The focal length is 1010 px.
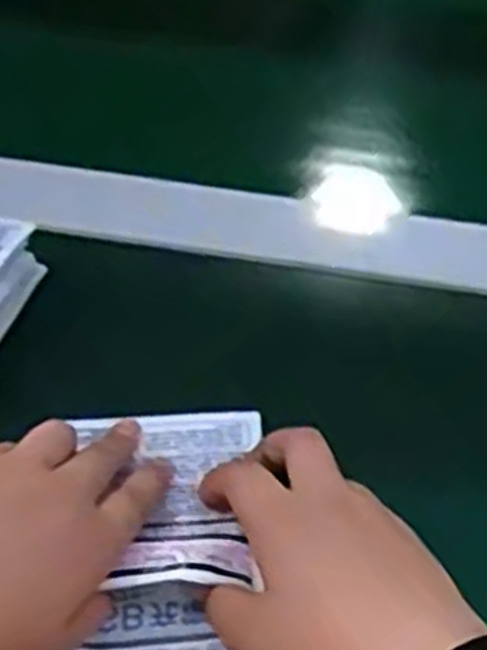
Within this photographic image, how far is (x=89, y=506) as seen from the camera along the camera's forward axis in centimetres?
40.4

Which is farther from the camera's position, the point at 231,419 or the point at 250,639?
the point at 231,419

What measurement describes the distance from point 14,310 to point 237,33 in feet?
2.148

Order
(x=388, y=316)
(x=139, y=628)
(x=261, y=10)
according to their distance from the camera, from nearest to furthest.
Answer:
(x=139, y=628) < (x=388, y=316) < (x=261, y=10)

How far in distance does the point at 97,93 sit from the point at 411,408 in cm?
58.3

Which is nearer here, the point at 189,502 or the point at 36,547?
the point at 36,547

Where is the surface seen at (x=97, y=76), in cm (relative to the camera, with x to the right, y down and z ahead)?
(-13.9, -23.7, 100.5)

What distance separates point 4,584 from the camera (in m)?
0.347

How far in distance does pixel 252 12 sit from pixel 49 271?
24.37 inches

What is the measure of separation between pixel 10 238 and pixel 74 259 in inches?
1.88

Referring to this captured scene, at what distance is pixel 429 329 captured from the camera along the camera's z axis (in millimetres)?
547

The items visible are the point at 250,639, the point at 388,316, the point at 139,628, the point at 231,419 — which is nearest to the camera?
the point at 250,639

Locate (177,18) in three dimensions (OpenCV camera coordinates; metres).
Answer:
(-0.062, -0.297, 1.013)

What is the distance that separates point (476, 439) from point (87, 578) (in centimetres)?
29.6

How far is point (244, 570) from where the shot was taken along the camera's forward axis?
16.18 inches

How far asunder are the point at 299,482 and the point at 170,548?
2.48 inches

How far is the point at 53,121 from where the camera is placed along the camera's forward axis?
3.402ft

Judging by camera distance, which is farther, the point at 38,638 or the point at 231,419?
the point at 231,419

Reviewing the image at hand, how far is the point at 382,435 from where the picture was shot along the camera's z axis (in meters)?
0.580

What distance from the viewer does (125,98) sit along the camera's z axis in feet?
3.487

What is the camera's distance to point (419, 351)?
55.3 cm

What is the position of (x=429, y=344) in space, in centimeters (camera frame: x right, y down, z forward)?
(10.3, 1.1, 55.3)

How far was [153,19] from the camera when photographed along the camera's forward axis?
0.990 m
